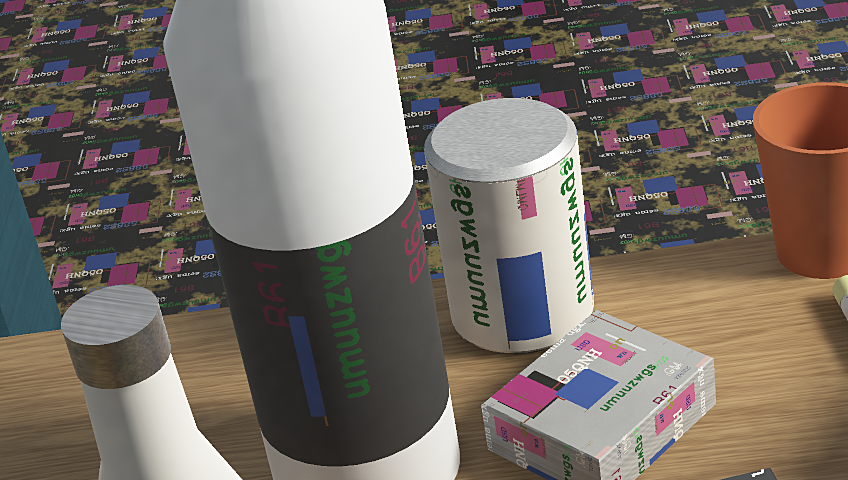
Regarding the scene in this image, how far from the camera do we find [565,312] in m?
0.82

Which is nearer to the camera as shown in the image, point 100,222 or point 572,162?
point 572,162

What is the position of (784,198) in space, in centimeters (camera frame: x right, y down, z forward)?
(17.9, -2.1, 82.6)

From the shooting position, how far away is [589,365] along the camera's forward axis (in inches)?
30.37

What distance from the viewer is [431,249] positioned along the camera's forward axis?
7.320ft

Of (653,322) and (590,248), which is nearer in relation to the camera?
(653,322)

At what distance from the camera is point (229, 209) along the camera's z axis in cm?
65.7

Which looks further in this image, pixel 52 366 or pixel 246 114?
pixel 52 366

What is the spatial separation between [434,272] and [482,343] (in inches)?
53.33

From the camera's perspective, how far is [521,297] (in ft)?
2.65

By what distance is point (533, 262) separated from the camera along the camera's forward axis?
2.615 ft

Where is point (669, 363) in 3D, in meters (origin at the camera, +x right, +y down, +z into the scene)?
(0.113, 0.057, 0.765)

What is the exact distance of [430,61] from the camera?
8.770 ft

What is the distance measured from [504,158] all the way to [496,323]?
8.9 cm

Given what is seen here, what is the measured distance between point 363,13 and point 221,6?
54 millimetres

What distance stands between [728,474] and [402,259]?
184mm

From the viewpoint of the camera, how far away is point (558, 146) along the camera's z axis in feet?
2.56
